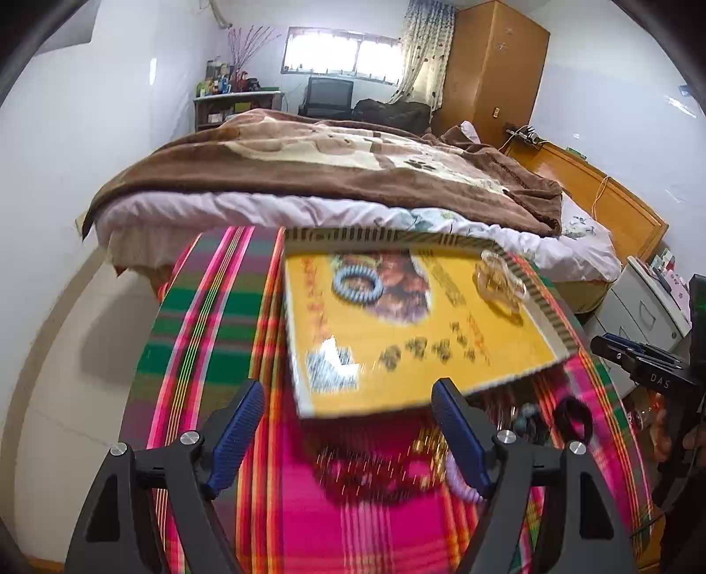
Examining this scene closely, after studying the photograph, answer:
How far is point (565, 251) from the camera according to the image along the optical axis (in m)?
0.696

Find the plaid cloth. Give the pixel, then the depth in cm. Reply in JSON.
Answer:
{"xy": [212, 318], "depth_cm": 24.1}

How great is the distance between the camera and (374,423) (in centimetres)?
19.5

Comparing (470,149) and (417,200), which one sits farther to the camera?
(470,149)

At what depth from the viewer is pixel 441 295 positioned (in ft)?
1.019

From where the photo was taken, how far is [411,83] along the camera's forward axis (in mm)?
1871

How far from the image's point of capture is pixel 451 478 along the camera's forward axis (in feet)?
0.534

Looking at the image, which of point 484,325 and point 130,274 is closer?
point 484,325

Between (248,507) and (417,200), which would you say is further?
(417,200)

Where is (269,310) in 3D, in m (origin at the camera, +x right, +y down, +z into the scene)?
(-0.080, 0.001, 0.261)

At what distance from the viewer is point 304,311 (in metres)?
0.262

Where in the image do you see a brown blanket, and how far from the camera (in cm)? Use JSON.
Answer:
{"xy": [331, 172], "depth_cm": 69.0}

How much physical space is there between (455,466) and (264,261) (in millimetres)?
291

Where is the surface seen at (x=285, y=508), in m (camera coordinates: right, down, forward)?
(-0.042, 0.131, 0.140)

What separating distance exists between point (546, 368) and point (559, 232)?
0.870 metres

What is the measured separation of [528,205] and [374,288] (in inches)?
41.11

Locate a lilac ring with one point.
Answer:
(457, 479)

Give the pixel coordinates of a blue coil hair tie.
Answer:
(358, 284)

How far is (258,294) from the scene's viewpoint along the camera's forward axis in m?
0.273

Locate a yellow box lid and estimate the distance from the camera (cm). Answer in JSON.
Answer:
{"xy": [486, 353], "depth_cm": 25.8}

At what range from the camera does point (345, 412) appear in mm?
163

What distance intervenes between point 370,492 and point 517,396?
0.175m
